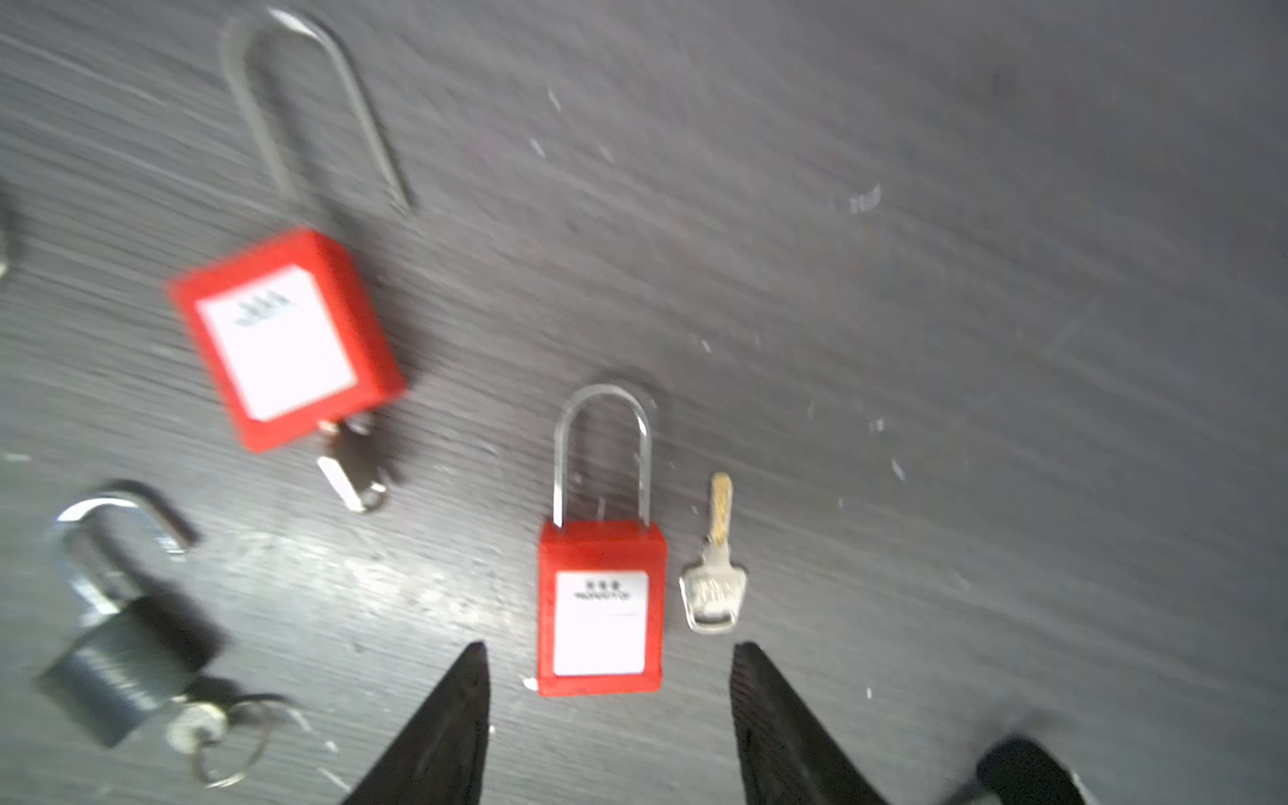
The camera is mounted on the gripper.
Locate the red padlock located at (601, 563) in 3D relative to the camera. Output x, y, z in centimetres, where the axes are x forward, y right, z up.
(13.4, -0.4, -4.4)
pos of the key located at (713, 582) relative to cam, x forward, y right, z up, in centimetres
(15.8, 3.4, -5.8)
